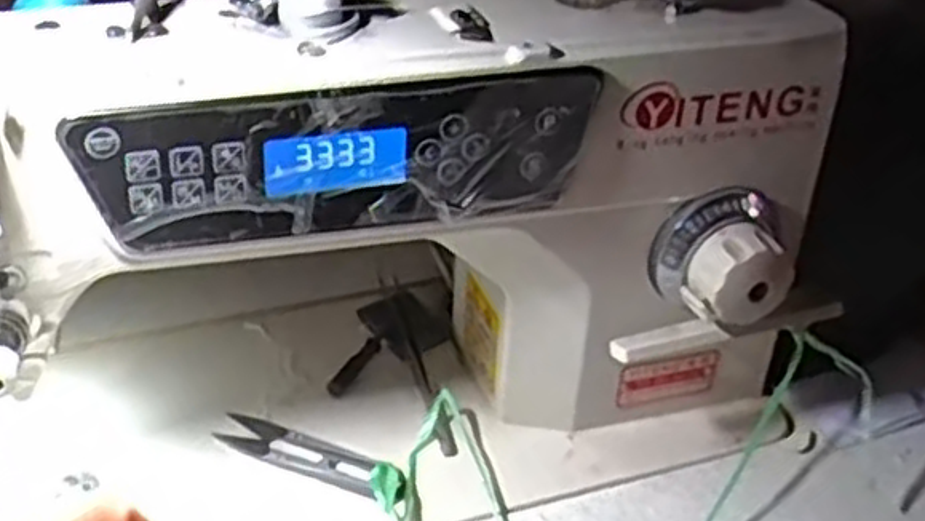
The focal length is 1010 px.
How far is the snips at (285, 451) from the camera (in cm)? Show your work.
Edge pixels: (212, 434), (373, 490)
Physical span: about 8.3 cm
Span in the image = sqrt((373 - 212)^2 + (490 - 434)^2) = 170 px
Depth = focal length * physical span / span in the image = 1010 * 8.3 / 170 = 49.3 cm
